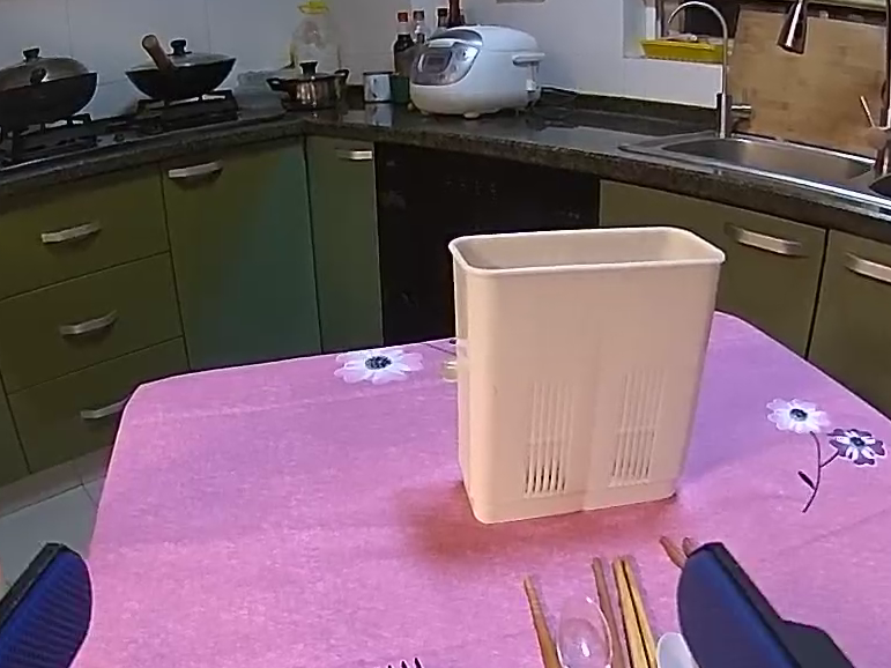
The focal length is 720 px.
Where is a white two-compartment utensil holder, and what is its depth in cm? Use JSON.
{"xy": [585, 331], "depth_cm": 35.2}
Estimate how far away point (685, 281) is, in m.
0.343
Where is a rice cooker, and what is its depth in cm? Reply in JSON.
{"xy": [469, 69], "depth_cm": 146.9}
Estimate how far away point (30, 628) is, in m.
0.090
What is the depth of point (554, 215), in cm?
121.9
